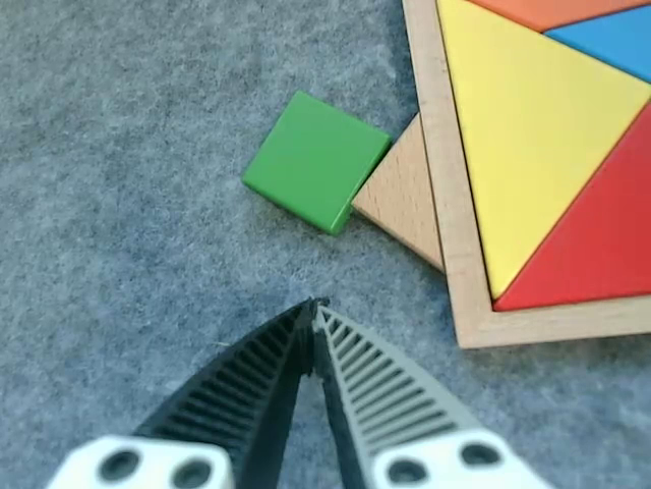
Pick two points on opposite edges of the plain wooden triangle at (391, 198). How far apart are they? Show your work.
Real size ≈ 2.4 cm
Edge pixels: (353, 204), (431, 192)
Size in the image = √((431 − 353)² + (204 − 192)²) = 79 px
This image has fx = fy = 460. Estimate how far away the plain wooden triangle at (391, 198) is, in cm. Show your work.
Distance = focal length × real size / size in the image = 460 × 2.4 / 79 = 14.0 cm
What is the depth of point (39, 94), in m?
0.198
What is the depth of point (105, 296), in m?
0.170
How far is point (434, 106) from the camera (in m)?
0.140
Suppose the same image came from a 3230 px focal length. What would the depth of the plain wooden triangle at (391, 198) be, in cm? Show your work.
Distance = focal length × real size / size in the image = 3230 × 2.4 / 79 = 98.1 cm
